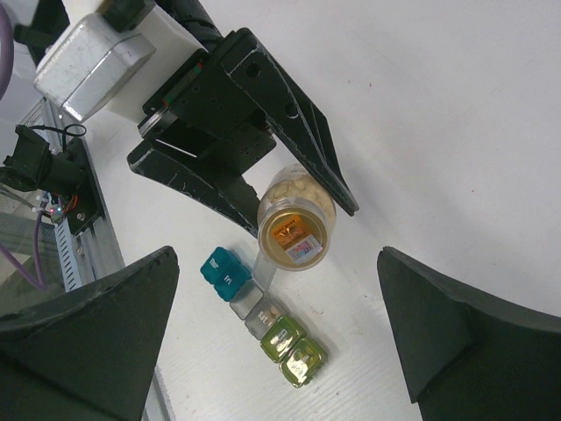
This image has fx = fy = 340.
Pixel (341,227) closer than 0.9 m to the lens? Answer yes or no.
yes
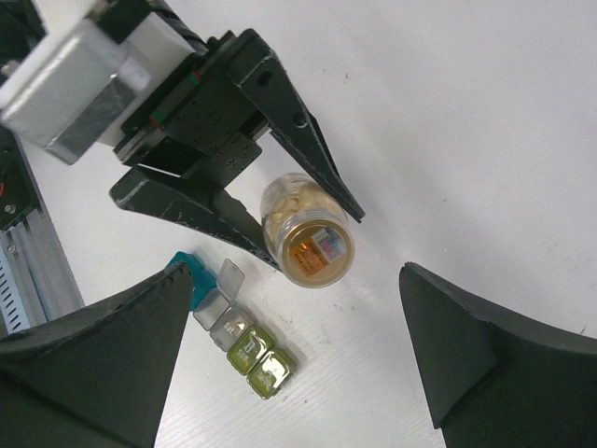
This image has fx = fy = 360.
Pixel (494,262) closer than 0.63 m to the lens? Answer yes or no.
yes
